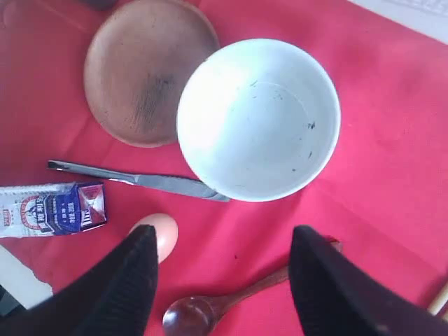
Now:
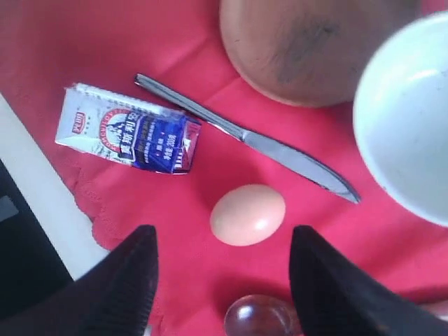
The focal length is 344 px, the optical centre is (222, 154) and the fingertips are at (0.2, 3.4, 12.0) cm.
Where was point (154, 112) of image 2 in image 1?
[53, 190]
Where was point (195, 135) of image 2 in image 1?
[99, 193]
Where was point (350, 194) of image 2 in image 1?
[223, 197]
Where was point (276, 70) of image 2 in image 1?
[140, 124]
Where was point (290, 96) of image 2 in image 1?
[155, 140]
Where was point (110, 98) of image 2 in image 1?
[21, 191]
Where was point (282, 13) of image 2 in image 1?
[132, 81]
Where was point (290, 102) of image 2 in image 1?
[156, 144]
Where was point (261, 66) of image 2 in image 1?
[129, 125]
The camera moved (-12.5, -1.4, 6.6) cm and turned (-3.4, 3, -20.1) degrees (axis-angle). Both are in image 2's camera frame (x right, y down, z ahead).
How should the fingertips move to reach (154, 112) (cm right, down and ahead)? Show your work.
Match in image 1: (53, 190)
Lens distortion: small
Corrected for the turn = (53, 190) rotated by (3.4, -3, 20.1) degrees = (32, 106)
Shift in x = 32 - 154 = -122 px
Pixels from centre = 32 - 222 = -190 px
Depth = (focal length * move right - pixels from centre * move ahead) / shift = (344 * (-12.5) - (-190) * 6.6) / (-122) = (-4300 - (-1254)) / (-122) = -3046 / (-122) = 25.0 cm
Right of the camera = (x - centre x) * depth / focal length = (154 - 222) * 25.0 / 344 = -4.9 cm
Down from the camera = (y - centre y) * depth / focal length = (112 - 154) * 25.0 / 344 = -3.1 cm
From the fingertips = (right, down, depth) - fingertips = (-4.9, -3.1, 25.0) - (0.2, 3.4, 12.0) = (-5.1, -6.5, 13.0) cm
Between the fingers? no
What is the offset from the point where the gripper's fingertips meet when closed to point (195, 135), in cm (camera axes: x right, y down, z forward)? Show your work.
Match in image 1: (99, 193)
Lens distortion: small
Corrected for the turn = (99, 193) rotated by (3.4, -3, 20.1) degrees = (76, 125)
Shift in x = 76 - 195 = -119 px
Pixels from centre = 76 - 222 = -146 px
Depth = (focal length * move right - pixels from centre * move ahead) / shift = (344 * (-12.5) - (-146) * 6.6) / (-119) = (-4300 - (-963.6)) / (-119) = -3336.4 / (-119) = 28.0 cm
Right of the camera = (x - centre x) * depth / focal length = (195 - 222) * 28.0 / 344 = -2.2 cm
Down from the camera = (y - centre y) * depth / focal length = (135 - 154) * 28.0 / 344 = -1.5 cm
From the fingertips = (right, down, depth) - fingertips = (-2.2, -1.5, 28.0) - (0.2, 3.4, 12.0) = (-2.4, -4.9, 16.0) cm
Between the fingers? no
